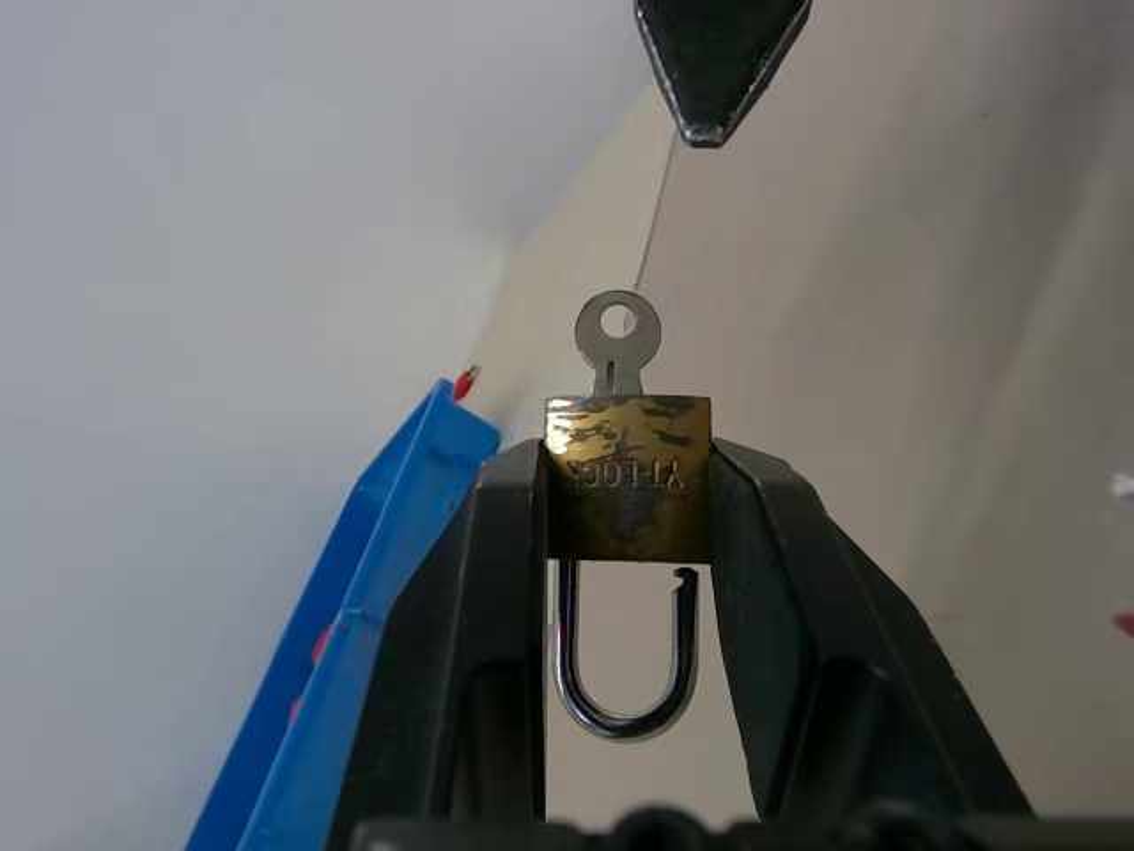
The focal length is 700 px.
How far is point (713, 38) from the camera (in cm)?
10.5
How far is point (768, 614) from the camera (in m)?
0.070
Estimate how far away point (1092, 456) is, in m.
0.128
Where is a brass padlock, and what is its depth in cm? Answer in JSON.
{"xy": [628, 451], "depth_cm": 9.2}
